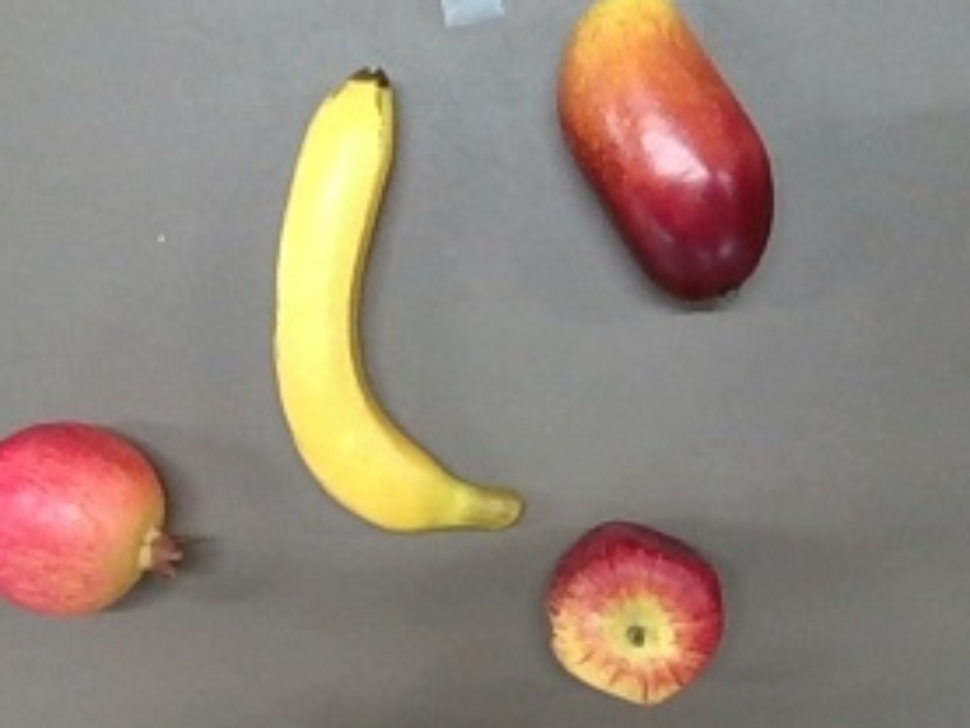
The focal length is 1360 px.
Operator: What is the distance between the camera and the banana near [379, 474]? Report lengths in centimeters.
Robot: 54.0 centimeters.
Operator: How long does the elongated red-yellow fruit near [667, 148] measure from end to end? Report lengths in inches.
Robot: 4.5 inches.
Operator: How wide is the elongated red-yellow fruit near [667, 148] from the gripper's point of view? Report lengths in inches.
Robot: 2.4 inches.
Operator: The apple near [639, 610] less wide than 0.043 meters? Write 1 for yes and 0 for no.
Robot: 0
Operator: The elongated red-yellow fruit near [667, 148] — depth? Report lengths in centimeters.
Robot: 49.1 centimeters.
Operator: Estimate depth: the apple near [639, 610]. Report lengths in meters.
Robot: 0.515 meters.
